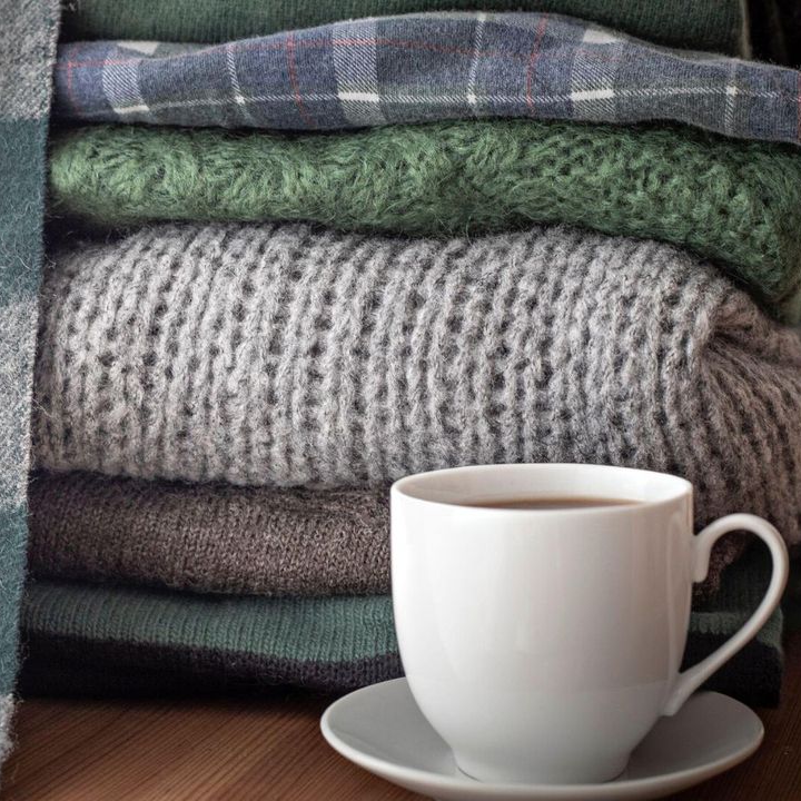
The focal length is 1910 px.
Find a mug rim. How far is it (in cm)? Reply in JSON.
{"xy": [447, 473], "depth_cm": 57.6}
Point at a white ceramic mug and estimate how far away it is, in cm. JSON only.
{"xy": [553, 613], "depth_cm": 53.1}
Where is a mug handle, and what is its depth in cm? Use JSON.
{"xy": [757, 617], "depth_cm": 56.1}
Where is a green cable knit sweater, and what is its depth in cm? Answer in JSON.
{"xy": [488, 188], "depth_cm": 61.7}
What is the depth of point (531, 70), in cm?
60.4
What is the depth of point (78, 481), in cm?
67.4
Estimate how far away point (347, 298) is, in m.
0.62
